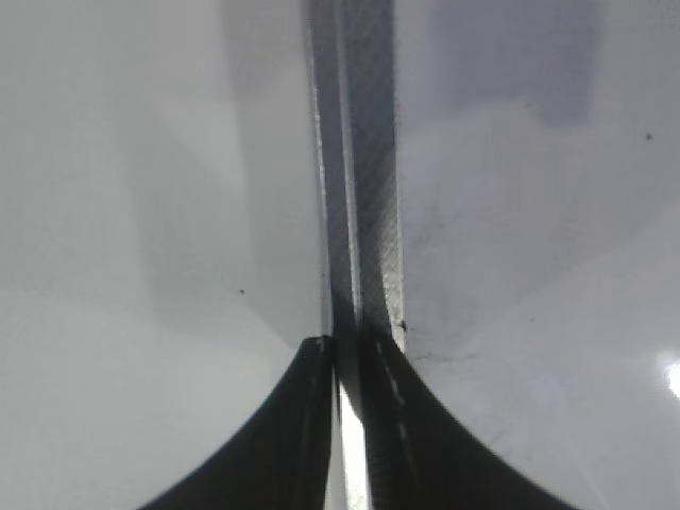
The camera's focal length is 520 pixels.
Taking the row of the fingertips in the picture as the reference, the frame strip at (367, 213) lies above it.
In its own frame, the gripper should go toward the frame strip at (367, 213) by 0.3 cm right and 4.1 cm up.
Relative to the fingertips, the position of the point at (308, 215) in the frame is higher.
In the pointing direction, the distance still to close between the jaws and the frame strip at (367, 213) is 0.7 cm.
